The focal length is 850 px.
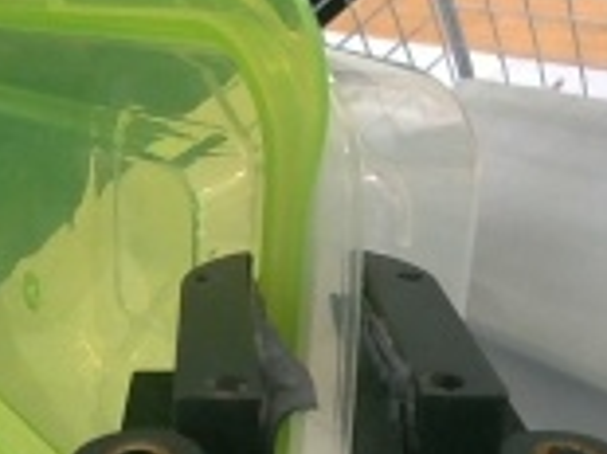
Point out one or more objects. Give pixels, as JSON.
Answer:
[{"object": "box", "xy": [107, 201]}]

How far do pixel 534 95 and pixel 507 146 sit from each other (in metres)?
0.042

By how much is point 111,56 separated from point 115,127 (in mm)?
13

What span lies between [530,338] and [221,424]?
312mm

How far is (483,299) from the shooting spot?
38.7 centimetres

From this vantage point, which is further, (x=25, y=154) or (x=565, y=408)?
(x=565, y=408)

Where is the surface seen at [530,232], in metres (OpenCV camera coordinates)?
(0.104, 0.003, 0.406)

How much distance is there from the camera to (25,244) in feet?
0.625

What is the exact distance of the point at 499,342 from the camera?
37.4 cm

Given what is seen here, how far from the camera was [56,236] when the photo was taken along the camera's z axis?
18.2 cm

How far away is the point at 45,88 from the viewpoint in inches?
6.89

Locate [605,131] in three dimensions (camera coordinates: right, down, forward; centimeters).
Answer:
(14.8, -4.7, 43.9)

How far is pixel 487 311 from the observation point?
382 millimetres

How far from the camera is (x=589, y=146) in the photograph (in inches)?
17.09

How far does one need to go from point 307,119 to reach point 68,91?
0.309ft

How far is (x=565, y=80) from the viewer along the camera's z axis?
48.6cm
